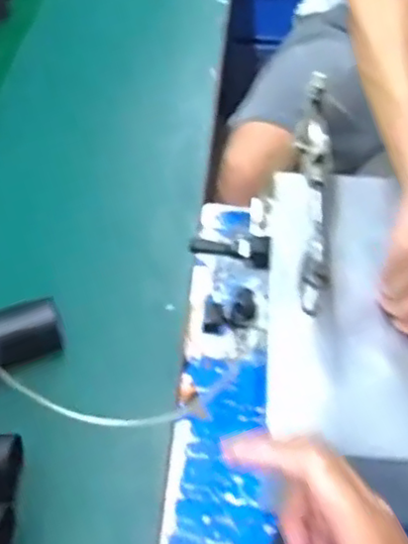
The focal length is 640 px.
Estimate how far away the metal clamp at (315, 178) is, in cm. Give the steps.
Endpoints: (314, 73), (314, 316)
Physical span ≈ 23.4 cm
Span in the image = 316 − 73 = 243 px
Distance = focal length × physical span ÷ span in the image = 640 × 23.4 ÷ 243 = 61.6 cm
